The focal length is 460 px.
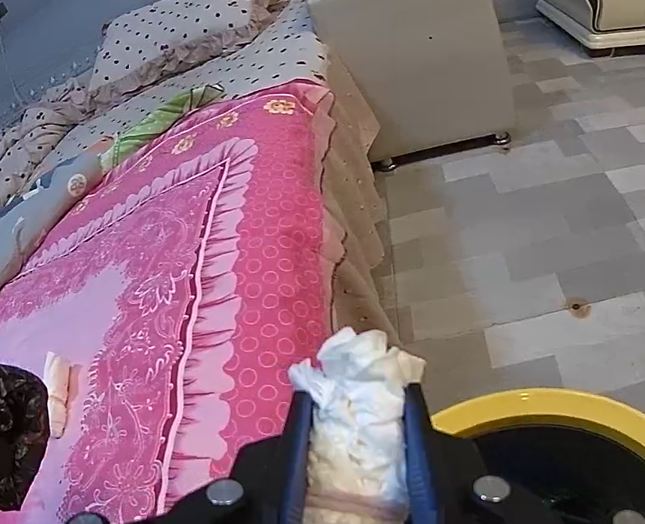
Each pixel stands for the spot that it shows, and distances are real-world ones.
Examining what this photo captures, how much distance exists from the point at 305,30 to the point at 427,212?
59.3 cm

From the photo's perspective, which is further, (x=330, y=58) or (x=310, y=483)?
(x=330, y=58)

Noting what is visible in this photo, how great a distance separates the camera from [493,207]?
3.590 feet

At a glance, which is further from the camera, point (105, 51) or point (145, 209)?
point (105, 51)

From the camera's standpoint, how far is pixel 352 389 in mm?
111

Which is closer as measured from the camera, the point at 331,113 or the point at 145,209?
the point at 145,209

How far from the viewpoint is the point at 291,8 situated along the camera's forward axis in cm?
147.3

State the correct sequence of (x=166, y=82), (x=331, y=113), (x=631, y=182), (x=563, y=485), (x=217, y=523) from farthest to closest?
(x=166, y=82) > (x=631, y=182) > (x=331, y=113) > (x=563, y=485) > (x=217, y=523)

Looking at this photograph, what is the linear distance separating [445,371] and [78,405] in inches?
25.71

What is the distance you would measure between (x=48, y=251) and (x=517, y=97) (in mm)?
1463

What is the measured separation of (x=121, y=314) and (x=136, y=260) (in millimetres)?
84

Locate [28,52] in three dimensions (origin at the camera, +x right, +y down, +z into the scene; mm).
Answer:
(-1564, -1123, 1887)

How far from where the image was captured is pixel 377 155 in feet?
4.307

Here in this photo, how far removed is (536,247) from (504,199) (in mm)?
190

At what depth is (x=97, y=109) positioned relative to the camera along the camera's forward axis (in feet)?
5.175

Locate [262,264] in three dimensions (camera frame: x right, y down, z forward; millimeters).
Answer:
(-56, 2, 425)

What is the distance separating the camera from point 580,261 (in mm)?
881

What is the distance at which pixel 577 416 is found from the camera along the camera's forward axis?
0.860ft

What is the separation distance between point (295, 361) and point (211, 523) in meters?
0.295

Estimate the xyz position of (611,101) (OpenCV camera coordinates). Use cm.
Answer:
(93.8, -54.7, 123.9)

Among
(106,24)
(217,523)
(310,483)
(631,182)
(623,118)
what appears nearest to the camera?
(217,523)

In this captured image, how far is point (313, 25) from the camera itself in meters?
1.076

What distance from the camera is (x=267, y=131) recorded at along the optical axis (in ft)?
2.033
